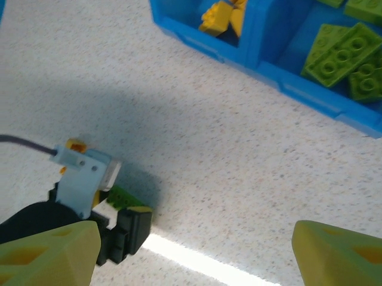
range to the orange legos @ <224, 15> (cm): 29.5
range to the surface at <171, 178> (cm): 34.8
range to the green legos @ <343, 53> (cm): 23.7
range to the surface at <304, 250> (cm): 8.5
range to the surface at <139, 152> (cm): 37.4
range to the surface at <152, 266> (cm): 34.4
